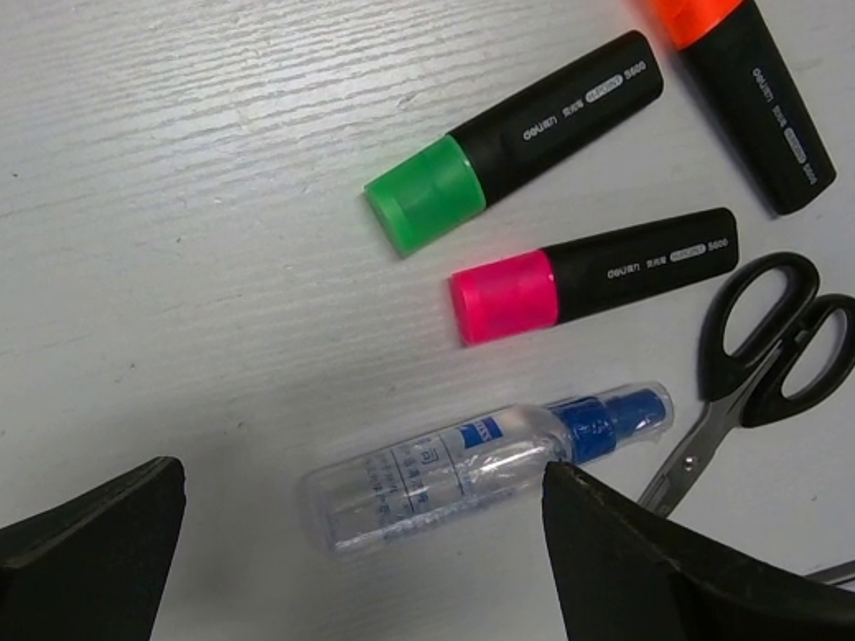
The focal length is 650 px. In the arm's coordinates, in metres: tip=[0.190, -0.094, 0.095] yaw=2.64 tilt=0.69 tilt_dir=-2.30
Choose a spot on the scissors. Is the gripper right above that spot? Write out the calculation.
Scissors: at (766, 355)
Where the gripper would land: (327, 397)
Offset right in the picture ≈ 0.169 m
Offset up in the picture ≈ 0.013 m
Picture right, in the arm's axes = (cos(yaw), sin(yaw)) = (cos(2.64), sin(2.64)) = (-0.877, 0.481)
Picture up, in the arm's axes = (-sin(yaw), cos(yaw)) = (-0.481, -0.877)
Move = offset right × picture right + offset up × picture up = 0.169 × (-0.877, 0.481) + 0.013 × (-0.481, -0.877) = (-0.154, 0.070) m
Goal = tip + move = (0.190, -0.094) + (-0.154, 0.070) = (0.036, -0.024) m
Distance to move = √((-0.154)² + 0.070²) = 0.169 m
Lined up (within 0.02 m)? 0.169 ≥ 0.02, so no
